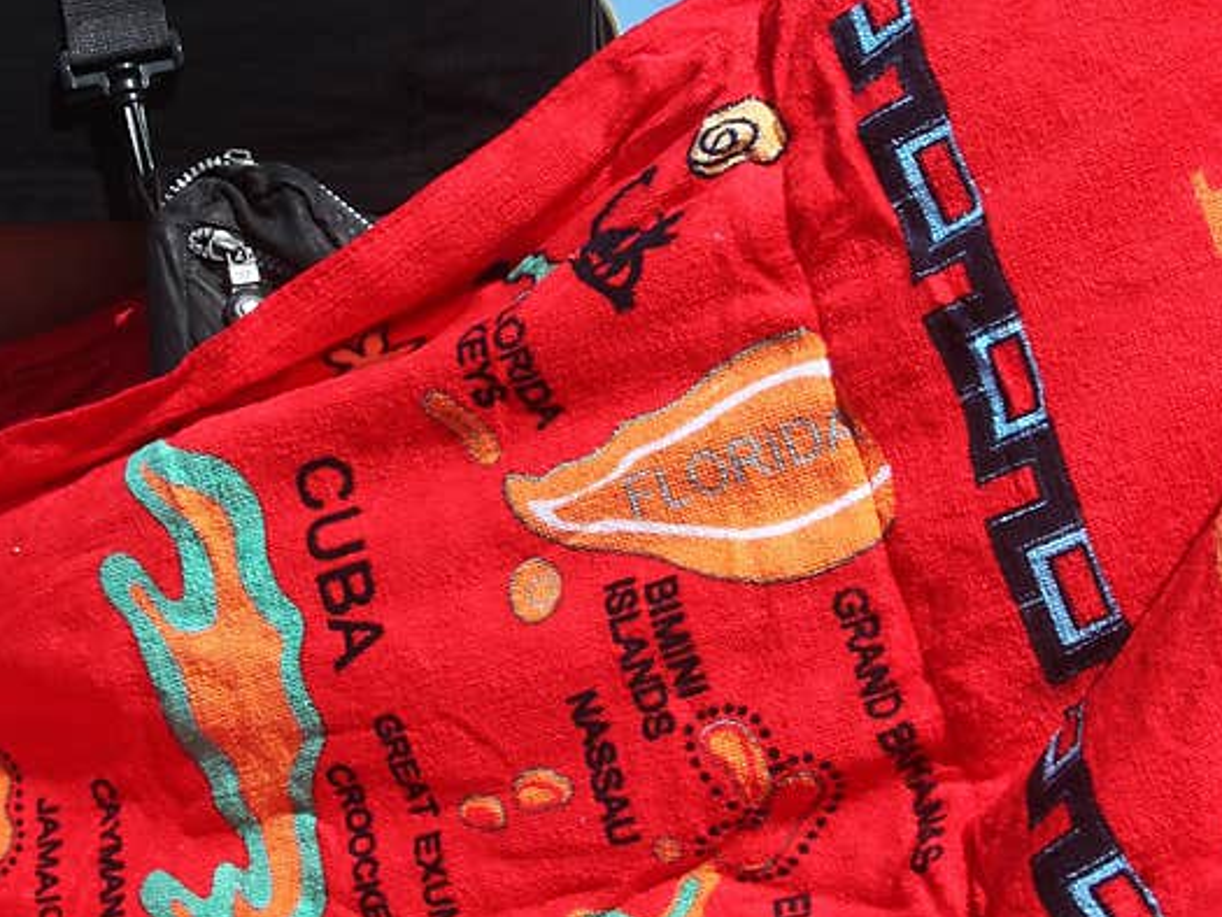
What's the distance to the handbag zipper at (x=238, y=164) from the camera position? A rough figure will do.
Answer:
1.6 m
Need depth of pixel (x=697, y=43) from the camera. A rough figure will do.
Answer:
1.5 m
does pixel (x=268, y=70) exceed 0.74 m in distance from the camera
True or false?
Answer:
True
